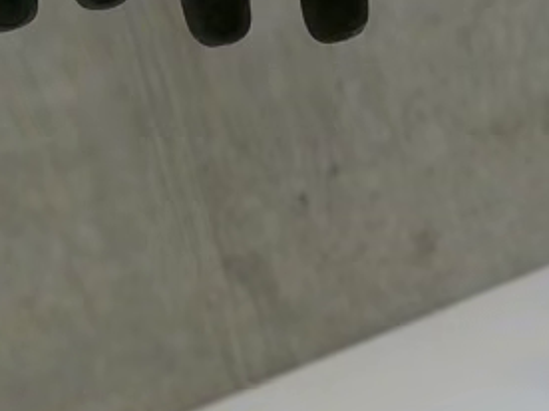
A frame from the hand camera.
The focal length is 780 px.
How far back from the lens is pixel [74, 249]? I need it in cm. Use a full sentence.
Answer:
From where the picture was taken, pixel [74, 249] is about 65.8 cm away.
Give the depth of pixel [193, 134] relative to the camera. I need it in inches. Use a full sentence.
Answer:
The estimated depth of pixel [193, 134] from the camera is 27.0 in.
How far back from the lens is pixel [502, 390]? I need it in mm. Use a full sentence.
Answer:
Seen from the camera, pixel [502, 390] lies at a depth of 563 mm.
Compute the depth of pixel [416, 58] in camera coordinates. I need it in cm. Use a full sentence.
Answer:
The distance between the lens and pixel [416, 58] is 75.5 cm.
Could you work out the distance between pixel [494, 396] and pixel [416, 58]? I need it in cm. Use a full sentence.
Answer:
Pixel [494, 396] and pixel [416, 58] sit about 34.6 cm from each other.
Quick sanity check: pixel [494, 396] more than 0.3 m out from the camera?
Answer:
Yes.
